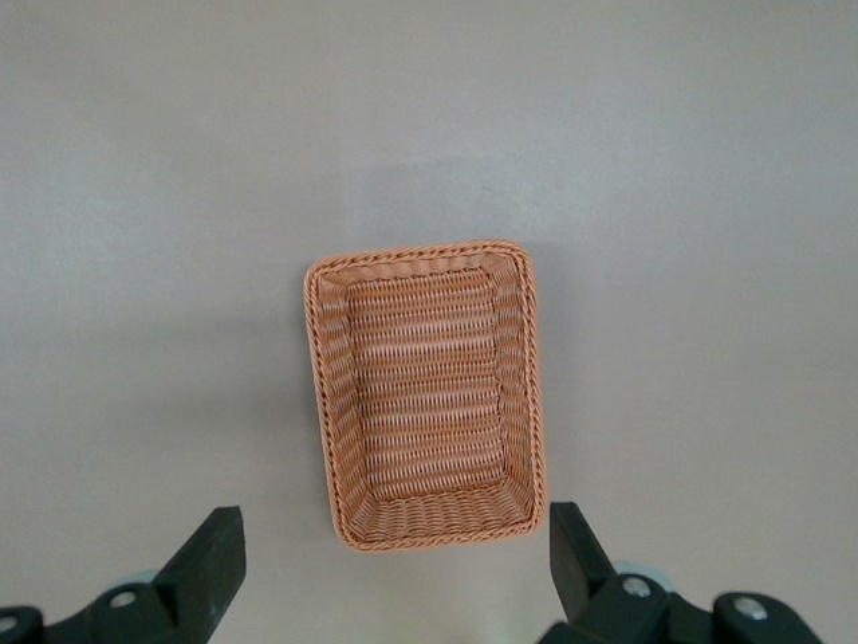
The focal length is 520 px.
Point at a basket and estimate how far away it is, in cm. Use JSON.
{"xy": [421, 332], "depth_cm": 61.8}
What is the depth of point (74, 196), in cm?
59.1
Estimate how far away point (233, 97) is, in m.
0.577
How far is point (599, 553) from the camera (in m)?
0.120
